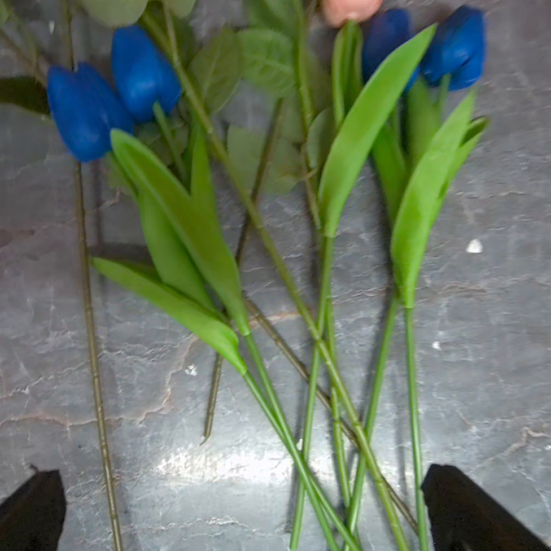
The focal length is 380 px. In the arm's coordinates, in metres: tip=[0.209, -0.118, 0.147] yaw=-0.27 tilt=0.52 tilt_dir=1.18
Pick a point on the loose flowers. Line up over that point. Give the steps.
Loose flowers: pixel (326, 266)
Where the gripper would land: (229, 372)
Gap right in the image ≈ 0.056 m
Gap up in the image ≈ 0.060 m
Image right, in the arm's axes = (cos(yaw), sin(yaw)) = (cos(-0.27), sin(-0.27)) = (0.964, -0.267)
Image up, in the arm's axes = (-sin(yaw), cos(yaw)) = (0.267, 0.964)
Move = gap right * image right + gap up * image up = 0.056 * (0.964, -0.267) + 0.060 * (0.267, 0.964) = (0.070, 0.043) m
Goal = tip + move = (0.209, -0.118) + (0.070, 0.043) = (0.279, -0.075) m
Distance to move = sqrt(0.070^2 + 0.043^2) = 0.082 m
Lined up before the move (within 0.02 m)? 0.082 >= 0.02, so no
